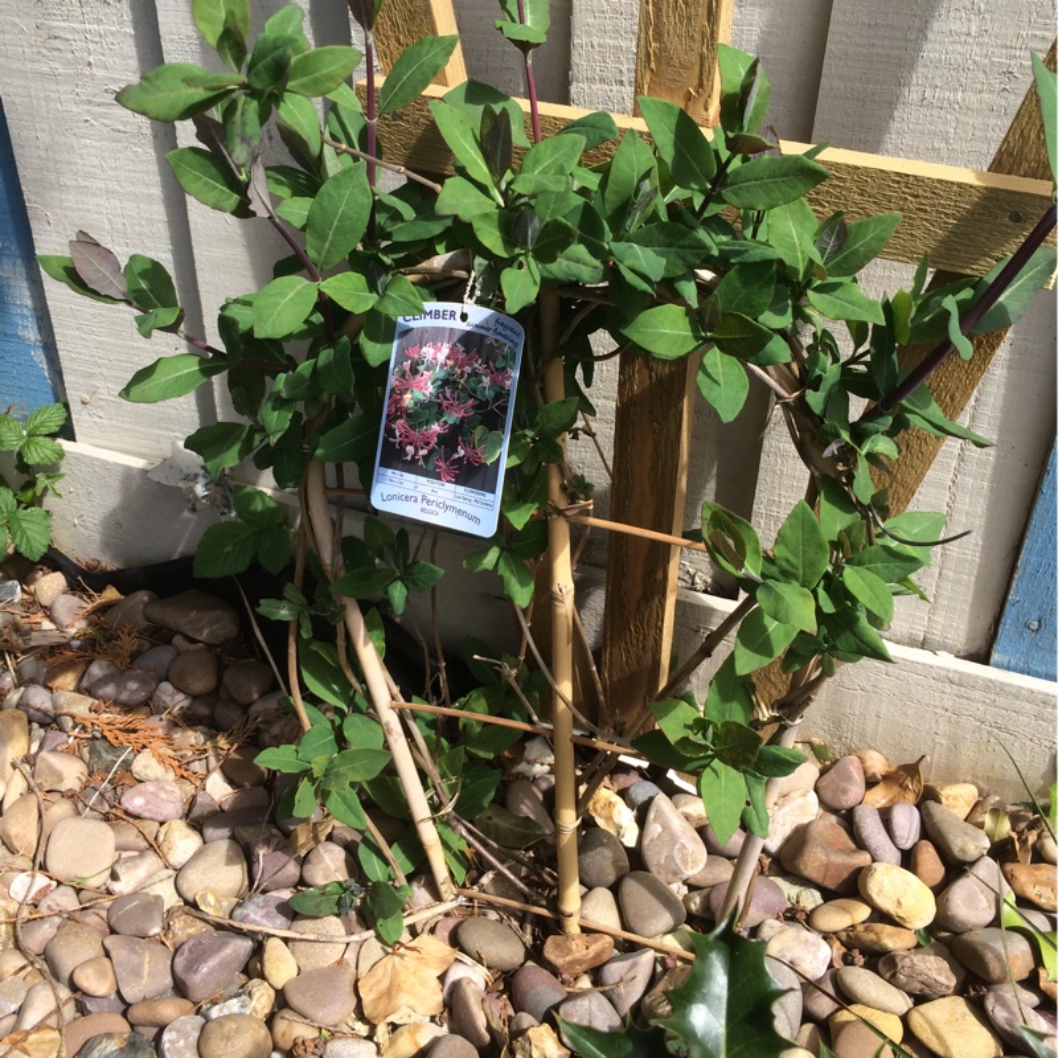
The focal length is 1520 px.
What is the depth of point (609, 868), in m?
1.054
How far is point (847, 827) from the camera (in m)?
1.097
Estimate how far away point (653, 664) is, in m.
1.102
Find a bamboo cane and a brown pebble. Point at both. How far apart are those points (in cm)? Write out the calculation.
Bamboo cane: pixel (561, 642), depth ~ 92.8 cm
Brown pebble: pixel (577, 951), depth ~ 100.0 cm
Offset in the image plane ~ 20.9 cm
Depth offset = 100.0 - 92.8 = 7.2 cm
Total distance = sqrt(offset in the image plane**2 + depth offset**2) = sqrt(20.9**2 + 7.2**2) = 22.1 cm
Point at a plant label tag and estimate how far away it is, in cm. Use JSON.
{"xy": [448, 415], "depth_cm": 82.0}
